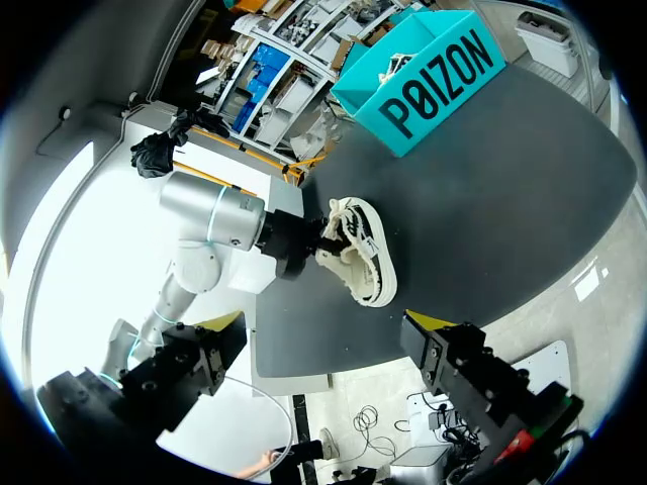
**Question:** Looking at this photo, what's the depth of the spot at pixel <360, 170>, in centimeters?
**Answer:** 55.3 centimeters or so.

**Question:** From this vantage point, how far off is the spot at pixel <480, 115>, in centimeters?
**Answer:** 28.3 centimeters, roughly.

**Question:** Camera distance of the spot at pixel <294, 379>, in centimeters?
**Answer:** Estimated at 116.9 centimeters.

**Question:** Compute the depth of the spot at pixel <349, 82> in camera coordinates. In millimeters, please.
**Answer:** About 505 millimeters.

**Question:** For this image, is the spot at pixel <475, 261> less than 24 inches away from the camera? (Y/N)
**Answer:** Y

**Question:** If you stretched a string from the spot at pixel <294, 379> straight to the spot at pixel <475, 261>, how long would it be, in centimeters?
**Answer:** Around 133.5 centimeters, point to point.

